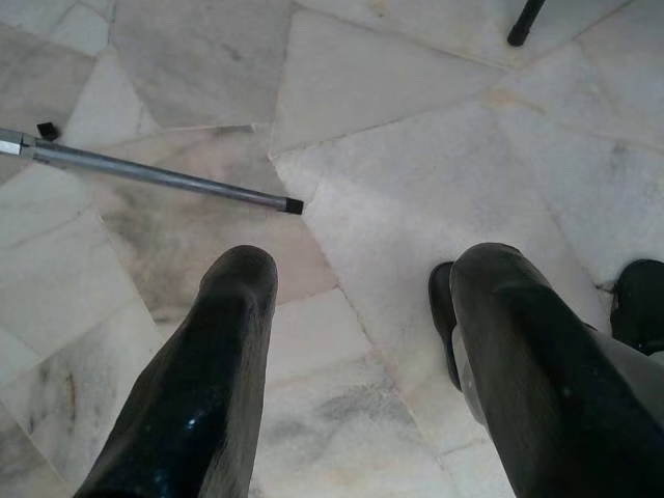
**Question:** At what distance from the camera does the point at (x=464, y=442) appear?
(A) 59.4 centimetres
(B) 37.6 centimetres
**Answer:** (A) 59.4 centimetres

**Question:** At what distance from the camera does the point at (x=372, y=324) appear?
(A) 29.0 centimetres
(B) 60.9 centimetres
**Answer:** (B) 60.9 centimetres

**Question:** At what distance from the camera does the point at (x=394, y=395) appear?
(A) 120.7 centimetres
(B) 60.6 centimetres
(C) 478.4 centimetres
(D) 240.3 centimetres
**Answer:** (B) 60.6 centimetres

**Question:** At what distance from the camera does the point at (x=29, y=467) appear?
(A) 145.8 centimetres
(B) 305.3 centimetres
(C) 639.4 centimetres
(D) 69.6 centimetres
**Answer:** (D) 69.6 centimetres

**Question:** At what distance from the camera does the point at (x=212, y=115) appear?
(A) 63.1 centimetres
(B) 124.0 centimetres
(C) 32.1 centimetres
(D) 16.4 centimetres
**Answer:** (A) 63.1 centimetres

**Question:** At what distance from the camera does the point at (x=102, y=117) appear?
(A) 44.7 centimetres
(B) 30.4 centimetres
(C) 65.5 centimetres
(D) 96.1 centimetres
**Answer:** (C) 65.5 centimetres

